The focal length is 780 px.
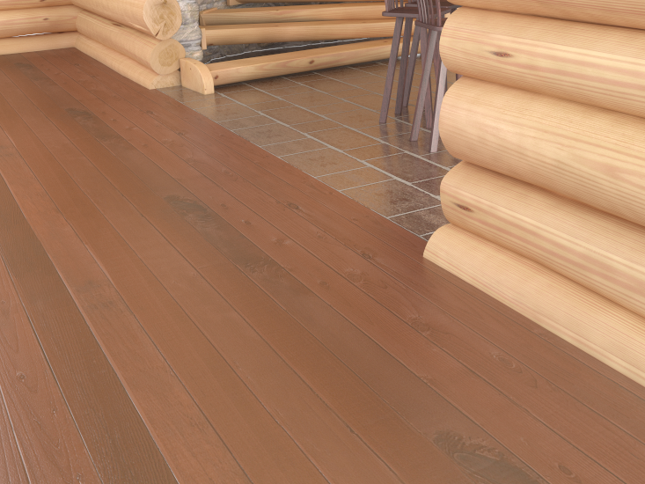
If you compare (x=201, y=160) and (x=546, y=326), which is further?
(x=201, y=160)

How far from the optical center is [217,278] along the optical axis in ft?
12.0

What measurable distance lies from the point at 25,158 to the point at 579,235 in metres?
3.97

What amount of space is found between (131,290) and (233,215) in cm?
99

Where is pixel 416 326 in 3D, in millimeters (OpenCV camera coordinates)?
(385, 347, 3219)

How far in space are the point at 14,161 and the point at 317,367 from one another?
342 centimetres

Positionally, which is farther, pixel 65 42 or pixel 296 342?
pixel 65 42

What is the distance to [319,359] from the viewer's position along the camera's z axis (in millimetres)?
3006

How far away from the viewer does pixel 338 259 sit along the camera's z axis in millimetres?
3832

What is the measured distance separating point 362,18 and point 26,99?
3.69 metres

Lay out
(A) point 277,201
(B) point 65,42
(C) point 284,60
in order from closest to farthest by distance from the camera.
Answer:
(A) point 277,201
(C) point 284,60
(B) point 65,42

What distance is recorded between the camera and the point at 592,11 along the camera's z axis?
9.15ft

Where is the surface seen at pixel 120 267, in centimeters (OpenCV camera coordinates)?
(-99, 12, 380)

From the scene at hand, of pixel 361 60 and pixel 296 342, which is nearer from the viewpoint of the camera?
pixel 296 342

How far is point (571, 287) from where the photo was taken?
317cm

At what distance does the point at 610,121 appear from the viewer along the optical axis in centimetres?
285

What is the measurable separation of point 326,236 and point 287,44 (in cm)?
591

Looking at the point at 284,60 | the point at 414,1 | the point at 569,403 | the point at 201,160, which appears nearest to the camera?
the point at 569,403

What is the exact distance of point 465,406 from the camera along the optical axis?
2719 millimetres

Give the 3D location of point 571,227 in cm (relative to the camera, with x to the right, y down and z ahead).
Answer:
(98, -6, 309)

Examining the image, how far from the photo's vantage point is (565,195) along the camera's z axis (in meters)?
3.28

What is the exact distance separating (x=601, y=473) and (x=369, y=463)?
70 centimetres

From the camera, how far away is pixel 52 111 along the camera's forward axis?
6.74 meters
